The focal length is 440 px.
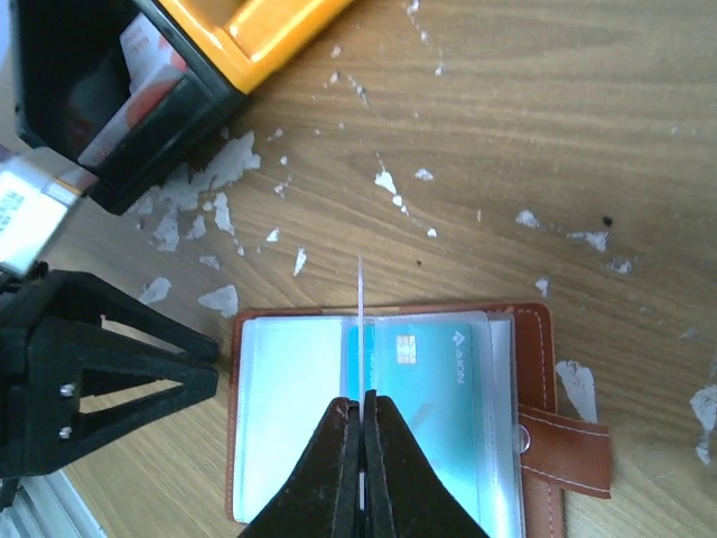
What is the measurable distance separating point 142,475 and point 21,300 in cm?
14.0

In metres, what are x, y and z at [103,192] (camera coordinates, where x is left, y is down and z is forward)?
(0.155, -0.048, 0.263)

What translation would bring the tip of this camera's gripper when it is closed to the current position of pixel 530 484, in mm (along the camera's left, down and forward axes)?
(-59, 41, 55)

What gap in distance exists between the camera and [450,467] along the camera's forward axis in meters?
0.154

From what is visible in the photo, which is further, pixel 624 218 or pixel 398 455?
pixel 624 218

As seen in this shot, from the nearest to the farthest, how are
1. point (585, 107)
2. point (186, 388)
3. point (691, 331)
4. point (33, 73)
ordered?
point (691, 331) → point (585, 107) → point (186, 388) → point (33, 73)

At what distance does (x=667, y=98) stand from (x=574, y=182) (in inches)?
1.53

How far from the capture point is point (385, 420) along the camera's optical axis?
0.258 feet

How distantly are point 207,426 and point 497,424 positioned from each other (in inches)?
6.42

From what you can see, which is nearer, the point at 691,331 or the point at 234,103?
the point at 691,331

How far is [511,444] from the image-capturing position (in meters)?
0.148

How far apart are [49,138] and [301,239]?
0.542 feet

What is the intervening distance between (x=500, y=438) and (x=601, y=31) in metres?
0.152

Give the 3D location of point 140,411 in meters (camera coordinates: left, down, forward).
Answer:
(0.101, 0.065, 0.200)

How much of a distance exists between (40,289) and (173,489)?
0.437 ft

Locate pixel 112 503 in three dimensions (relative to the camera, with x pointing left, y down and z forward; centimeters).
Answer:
(15.8, 14.9, 27.7)

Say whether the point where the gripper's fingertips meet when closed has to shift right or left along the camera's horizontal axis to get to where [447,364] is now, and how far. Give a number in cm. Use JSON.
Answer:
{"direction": "right", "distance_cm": 3.1}

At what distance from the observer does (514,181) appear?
17.0cm

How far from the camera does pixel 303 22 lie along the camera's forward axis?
7.99 inches

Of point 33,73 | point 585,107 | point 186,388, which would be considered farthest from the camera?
point 33,73

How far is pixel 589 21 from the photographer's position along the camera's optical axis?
0.164 meters

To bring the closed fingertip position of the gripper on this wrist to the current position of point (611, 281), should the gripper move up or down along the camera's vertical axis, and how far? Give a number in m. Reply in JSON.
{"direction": "up", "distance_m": 0.029}

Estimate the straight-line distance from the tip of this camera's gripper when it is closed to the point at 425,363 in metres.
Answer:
0.073

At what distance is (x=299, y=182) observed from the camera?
23.1 cm

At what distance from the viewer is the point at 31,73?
0.264 m

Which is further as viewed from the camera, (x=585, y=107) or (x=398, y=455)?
(x=585, y=107)

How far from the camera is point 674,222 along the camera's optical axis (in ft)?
0.460
